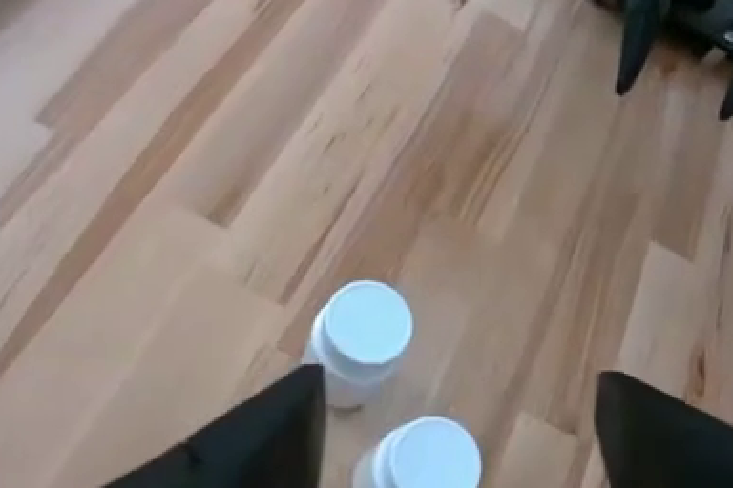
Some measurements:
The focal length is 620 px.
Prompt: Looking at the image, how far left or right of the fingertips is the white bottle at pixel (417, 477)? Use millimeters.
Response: Left: 10 millimetres

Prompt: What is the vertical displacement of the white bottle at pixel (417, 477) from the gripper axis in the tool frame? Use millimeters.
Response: Down: 86 millimetres

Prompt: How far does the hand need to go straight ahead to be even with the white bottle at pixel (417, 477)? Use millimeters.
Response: Around 96 millimetres

